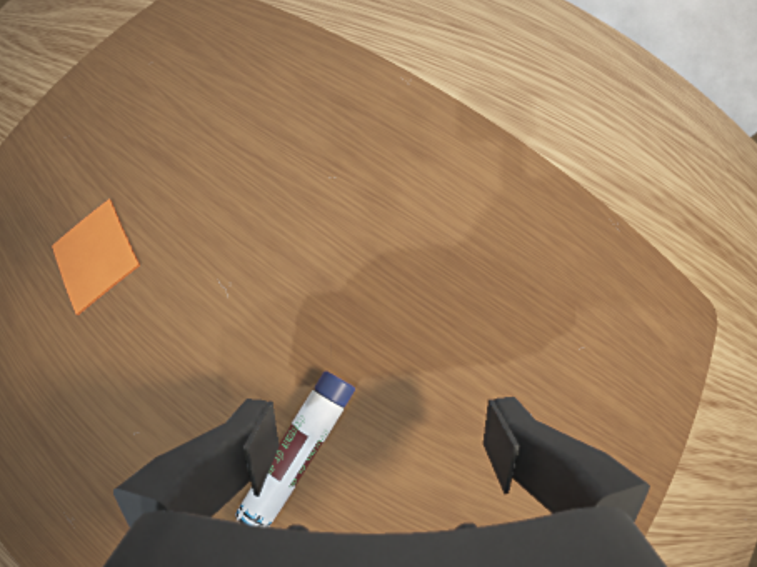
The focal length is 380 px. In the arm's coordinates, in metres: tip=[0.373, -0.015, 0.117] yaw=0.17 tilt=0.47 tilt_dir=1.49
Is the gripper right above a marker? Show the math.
Marker: pixel (297, 449)
Where the gripper would land: (369, 415)
Gap right in the picture ≈ -0.033 m
Gap up in the picture ≈ -0.015 m
Picture right, in the arm's axes = (cos(yaw), sin(yaw)) = (cos(0.17), sin(0.17)) = (0.986, 0.169)
Picture up, in the arm's axes = (-sin(yaw), cos(yaw)) = (-0.169, 0.986)
Move = gap right × picture right + gap up × picture up = -0.033 × (0.986, 0.169) + (-0.015) × (-0.169, 0.986) = (-0.030, -0.020) m
Goal = tip + move = (0.373, -0.015) + (-0.030, -0.020) = (0.343, -0.035) m
Distance to move = √((-0.030)² + (-0.020)²) = 0.036 m
Lined up (within 0.02 m)? 0.036 ≥ 0.02, so no
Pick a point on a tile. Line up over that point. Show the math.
Tile: pixel (94, 257)
Where the gripper would land: (369, 415)
Gap right in the picture ≈ -0.158 m
Gap up in the picture ≈ 0.072 m
Picture right, in the arm's axes = (cos(yaw), sin(yaw)) = (cos(0.17), sin(0.17)) = (0.986, 0.169)
Picture up, in the arm's axes = (-sin(yaw), cos(yaw)) = (-0.169, 0.986)
Move = gap right × picture right + gap up × picture up = -0.158 × (0.986, 0.169) + 0.072 × (-0.169, 0.986) = (-0.168, 0.044) m
Goal = tip + move = (0.373, -0.015) + (-0.168, 0.044) = (0.205, 0.029) m
Distance to move = √((-0.168)² + 0.044²) = 0.174 m
Lined up before the move (within 0.02 m)? 0.174 ≥ 0.02, so no
